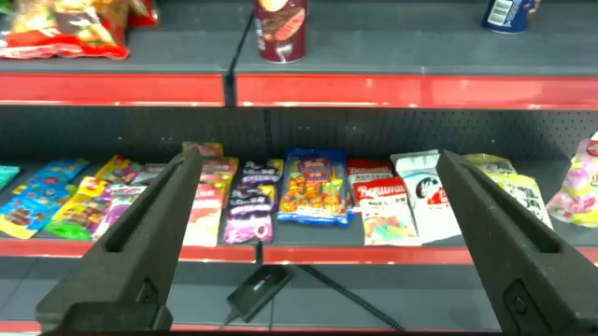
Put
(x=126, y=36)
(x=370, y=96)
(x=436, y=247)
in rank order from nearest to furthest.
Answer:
1. (x=370, y=96)
2. (x=126, y=36)
3. (x=436, y=247)

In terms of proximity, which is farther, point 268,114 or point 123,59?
point 268,114

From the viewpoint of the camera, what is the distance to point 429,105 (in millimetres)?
394

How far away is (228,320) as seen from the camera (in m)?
0.937

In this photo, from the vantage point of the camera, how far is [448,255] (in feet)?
2.263

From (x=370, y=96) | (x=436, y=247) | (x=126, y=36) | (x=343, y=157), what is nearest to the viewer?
(x=370, y=96)

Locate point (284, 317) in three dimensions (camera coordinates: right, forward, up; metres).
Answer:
(-0.038, 0.959, -0.451)

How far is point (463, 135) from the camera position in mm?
832

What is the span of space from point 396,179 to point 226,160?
452 millimetres

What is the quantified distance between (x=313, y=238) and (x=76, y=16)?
1.847 ft

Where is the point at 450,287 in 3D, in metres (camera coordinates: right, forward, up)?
(0.515, 1.021, -0.383)

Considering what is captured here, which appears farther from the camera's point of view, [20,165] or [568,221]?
[20,165]

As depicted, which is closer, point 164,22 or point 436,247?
point 164,22

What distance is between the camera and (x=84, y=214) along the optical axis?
74.7 cm

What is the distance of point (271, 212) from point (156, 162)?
0.416 metres

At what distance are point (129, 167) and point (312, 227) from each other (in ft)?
1.725

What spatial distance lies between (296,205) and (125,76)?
1.430 feet

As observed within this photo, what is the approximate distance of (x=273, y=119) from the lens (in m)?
0.803

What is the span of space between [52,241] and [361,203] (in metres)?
0.718

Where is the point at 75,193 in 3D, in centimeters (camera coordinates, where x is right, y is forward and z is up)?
(-57.4, 79.4, -5.2)

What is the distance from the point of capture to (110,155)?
0.893m

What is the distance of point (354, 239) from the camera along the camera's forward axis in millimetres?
689

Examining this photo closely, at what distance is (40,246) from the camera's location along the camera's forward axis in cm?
71.5
